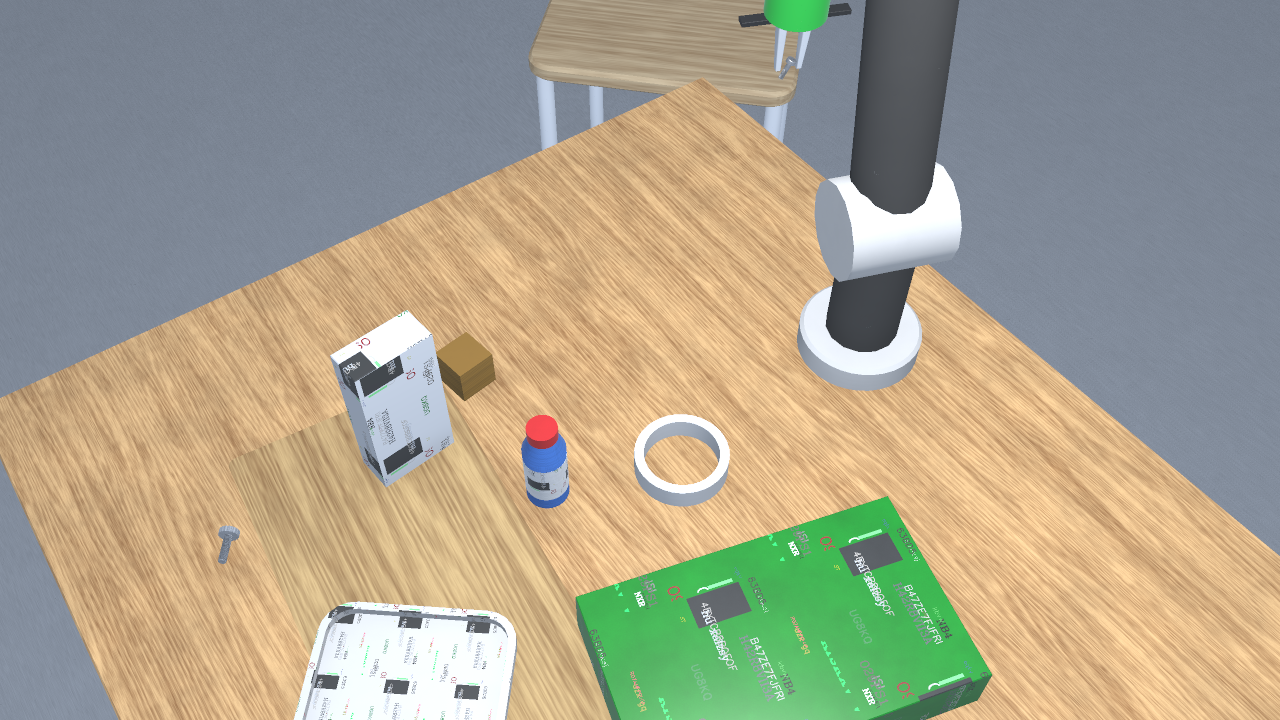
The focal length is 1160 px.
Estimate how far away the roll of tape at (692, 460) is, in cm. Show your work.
Physical size ≈ 9.3 cm
Endpoints: (634, 460), (728, 460)
Size in pixels = 728 − 634 = 94 px
Depth = focal length × physical size ÷ size in pixels = 1160 × 9.3 ÷ 94 = 114.8 cm
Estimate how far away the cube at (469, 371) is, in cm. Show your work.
Physical size ≈ 5.7 cm
Endpoints: (450, 343), (481, 388)
Size in pixels = √((481 − 450)² + (388 − 343)²) = 55 px
Depth = focal length × physical size ÷ size in pixels = 1160 × 5.7 ÷ 55 = 120.2 cm
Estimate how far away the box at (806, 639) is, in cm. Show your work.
Physical size ≈ 31.2 cm
Endpoints: (606, 704), (945, 595)
Size in pixels = √((945 − 606)² + (704 − 595)²) = 356 px
Depth = focal length × physical size ÷ size in pixels = 1160 × 31.2 ÷ 356 = 101.7 cm
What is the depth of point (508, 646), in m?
1.03
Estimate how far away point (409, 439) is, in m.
1.13
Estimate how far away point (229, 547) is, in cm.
110.2
